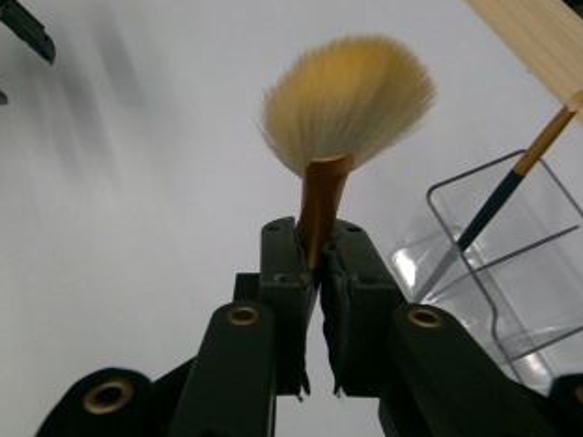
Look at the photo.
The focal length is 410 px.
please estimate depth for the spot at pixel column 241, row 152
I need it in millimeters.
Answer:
About 325 mm from the camera.
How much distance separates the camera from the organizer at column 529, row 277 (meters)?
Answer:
I'd say 0.252 m.
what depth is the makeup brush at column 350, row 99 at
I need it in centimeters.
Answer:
7.8 cm or so.
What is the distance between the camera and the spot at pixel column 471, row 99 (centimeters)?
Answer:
Approximately 33.8 cm.
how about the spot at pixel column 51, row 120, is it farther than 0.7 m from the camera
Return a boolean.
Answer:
false
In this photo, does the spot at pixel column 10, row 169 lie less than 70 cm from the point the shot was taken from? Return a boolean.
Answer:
true
